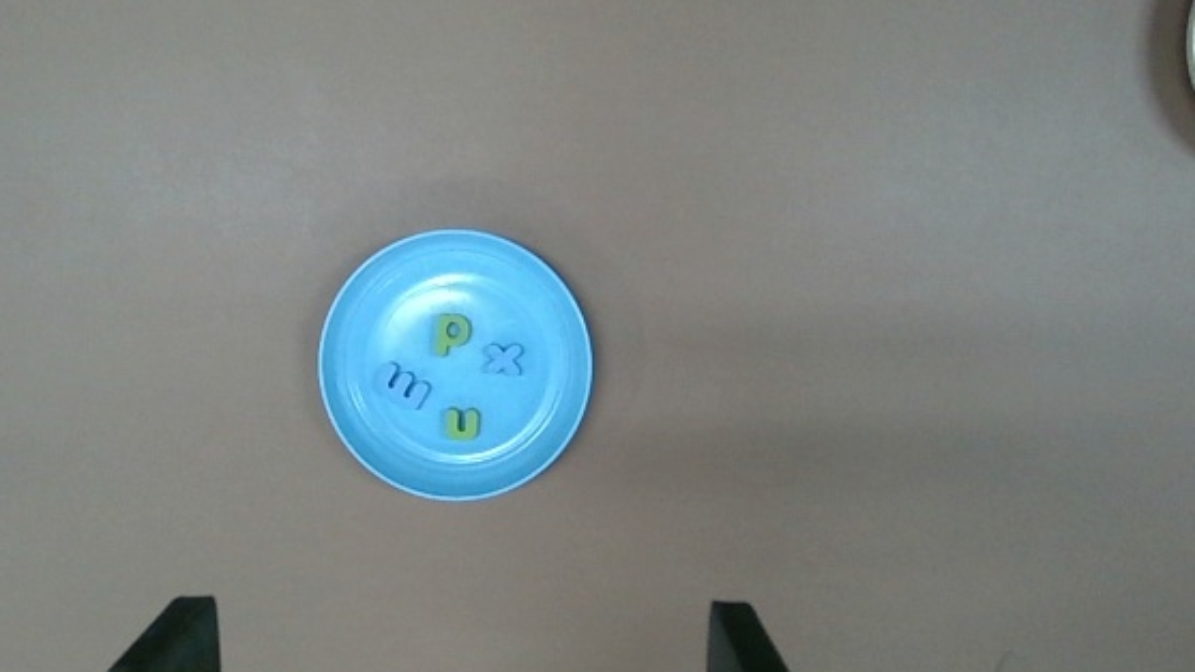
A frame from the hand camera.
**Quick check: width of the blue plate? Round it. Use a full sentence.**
The true width of the blue plate is 20 centimetres.

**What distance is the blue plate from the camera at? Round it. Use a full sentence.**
Measured from the camera, the blue plate is 62 centimetres away.

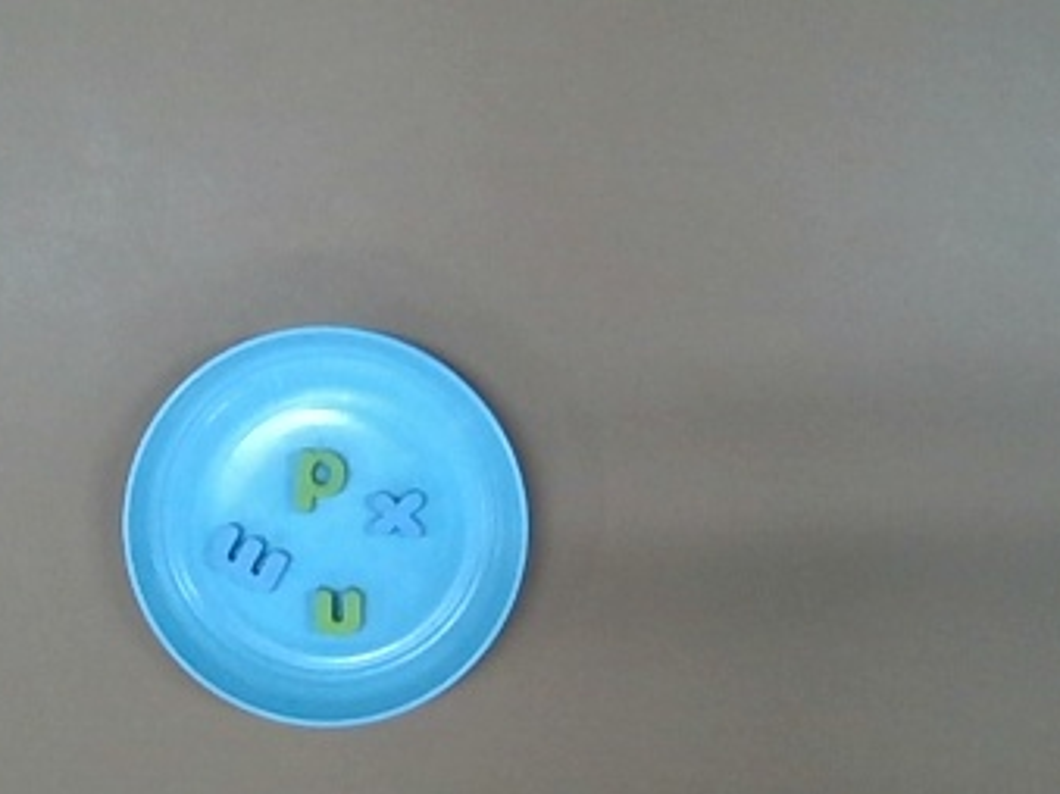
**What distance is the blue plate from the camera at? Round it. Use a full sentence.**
Measured from the camera, the blue plate is 61 centimetres away.

